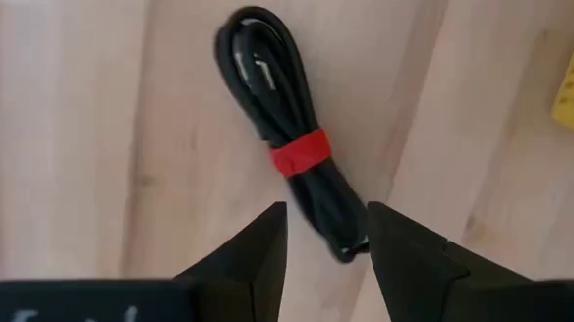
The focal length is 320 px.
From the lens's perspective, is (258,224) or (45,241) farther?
(45,241)

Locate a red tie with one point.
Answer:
(300, 153)

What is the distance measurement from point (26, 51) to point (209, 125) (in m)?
0.093

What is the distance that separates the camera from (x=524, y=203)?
0.162 metres

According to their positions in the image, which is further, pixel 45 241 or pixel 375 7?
pixel 45 241

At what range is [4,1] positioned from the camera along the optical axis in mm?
151

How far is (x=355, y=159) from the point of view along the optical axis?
0.526 ft

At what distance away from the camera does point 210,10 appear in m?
0.148

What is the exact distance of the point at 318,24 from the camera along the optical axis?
0.147 meters

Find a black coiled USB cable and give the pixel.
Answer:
[279,101]

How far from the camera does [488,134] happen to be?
0.155 m

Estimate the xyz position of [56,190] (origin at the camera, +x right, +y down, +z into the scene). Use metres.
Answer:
(-0.121, 0.016, 0.171)

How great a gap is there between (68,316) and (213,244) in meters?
0.140

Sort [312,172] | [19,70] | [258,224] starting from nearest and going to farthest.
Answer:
[258,224], [312,172], [19,70]

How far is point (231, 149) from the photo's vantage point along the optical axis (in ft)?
0.532

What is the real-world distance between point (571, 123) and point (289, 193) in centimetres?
13.5

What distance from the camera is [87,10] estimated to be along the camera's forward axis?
0.151 m

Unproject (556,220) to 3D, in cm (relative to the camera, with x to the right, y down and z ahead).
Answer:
(14.5, 3.2, 16.3)

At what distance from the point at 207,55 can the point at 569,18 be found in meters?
0.170
